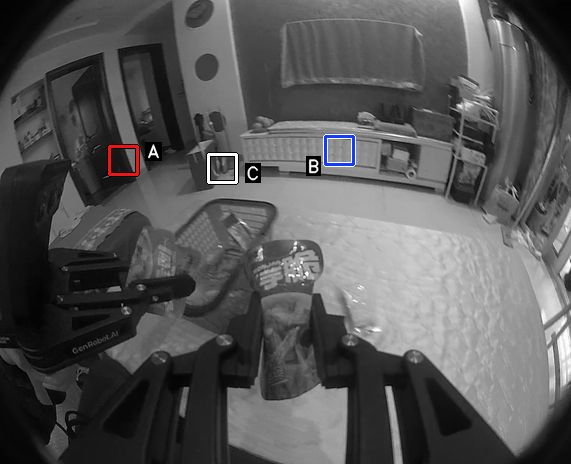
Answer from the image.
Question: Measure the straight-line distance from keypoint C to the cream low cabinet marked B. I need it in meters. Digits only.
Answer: 1.11

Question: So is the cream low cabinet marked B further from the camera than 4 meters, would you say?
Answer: no

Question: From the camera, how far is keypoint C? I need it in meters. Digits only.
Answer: 1.95

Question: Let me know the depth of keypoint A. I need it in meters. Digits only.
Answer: 2.08

